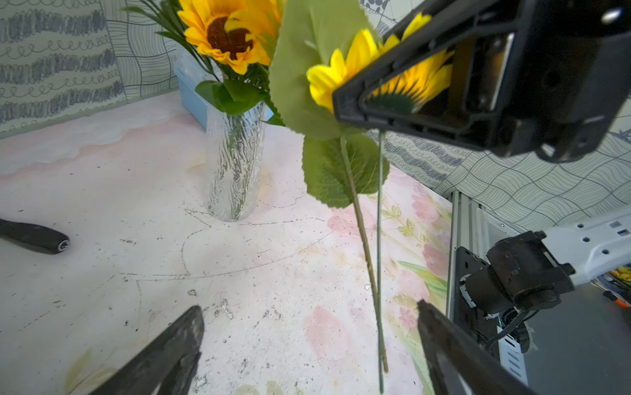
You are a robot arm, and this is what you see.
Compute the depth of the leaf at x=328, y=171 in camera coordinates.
14.3 centimetres
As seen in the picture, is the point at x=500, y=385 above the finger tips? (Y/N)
N
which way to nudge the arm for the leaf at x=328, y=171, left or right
Right
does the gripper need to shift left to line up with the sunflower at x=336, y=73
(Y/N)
N
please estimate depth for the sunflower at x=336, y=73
11.3 centimetres
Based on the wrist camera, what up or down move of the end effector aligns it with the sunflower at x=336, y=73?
Up: 8.8 centimetres
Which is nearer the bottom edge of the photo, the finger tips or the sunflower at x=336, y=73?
The finger tips
